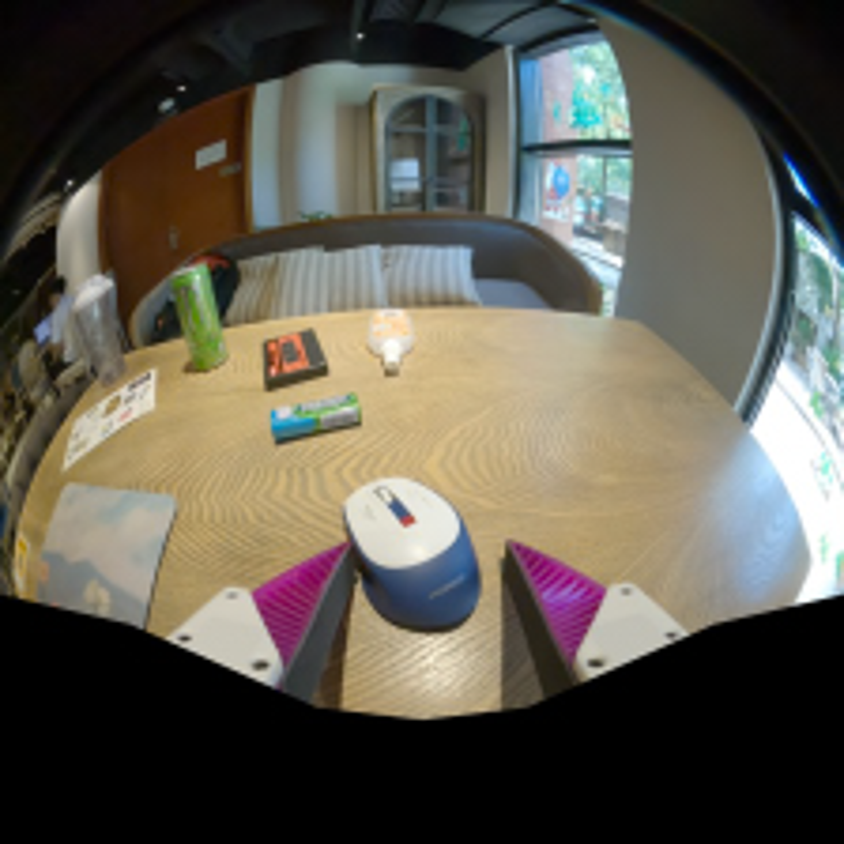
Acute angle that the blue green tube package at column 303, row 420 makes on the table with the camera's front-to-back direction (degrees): 72
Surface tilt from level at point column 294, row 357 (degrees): 1
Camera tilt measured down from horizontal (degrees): 40
